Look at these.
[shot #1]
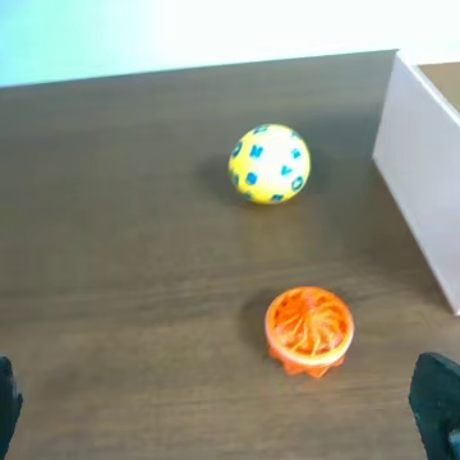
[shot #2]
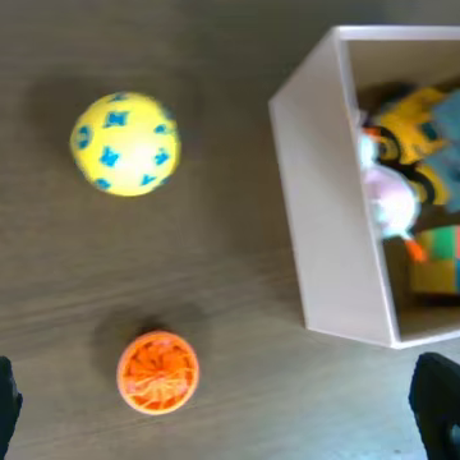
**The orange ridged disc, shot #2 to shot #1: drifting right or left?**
right

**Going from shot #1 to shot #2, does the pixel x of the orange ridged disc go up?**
no

